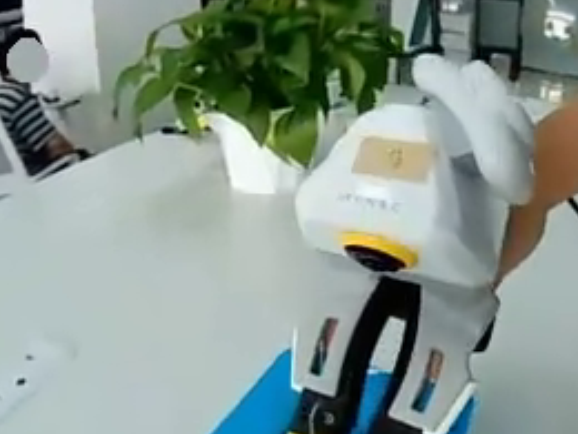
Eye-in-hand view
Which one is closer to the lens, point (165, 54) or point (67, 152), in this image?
Point (165, 54).

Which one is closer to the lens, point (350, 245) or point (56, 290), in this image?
Point (350, 245).

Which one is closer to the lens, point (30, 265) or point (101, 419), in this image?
Point (101, 419).

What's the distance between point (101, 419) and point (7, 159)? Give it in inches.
65.8 in.

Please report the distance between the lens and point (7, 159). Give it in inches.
63.3 in.

